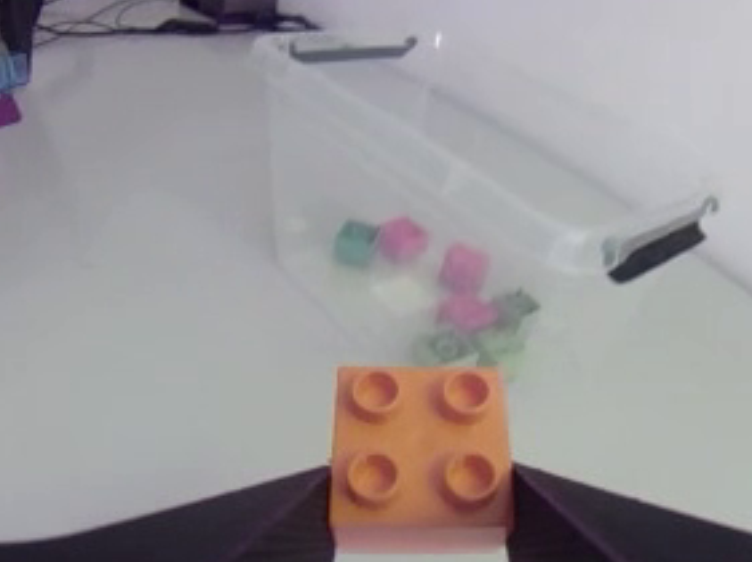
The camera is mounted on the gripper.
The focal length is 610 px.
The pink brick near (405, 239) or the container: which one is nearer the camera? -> the container
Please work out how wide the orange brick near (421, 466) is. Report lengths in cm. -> 3.0 centimetres
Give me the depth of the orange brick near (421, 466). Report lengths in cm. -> 10.2 centimetres
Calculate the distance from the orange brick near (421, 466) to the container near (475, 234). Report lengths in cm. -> 19.1 centimetres
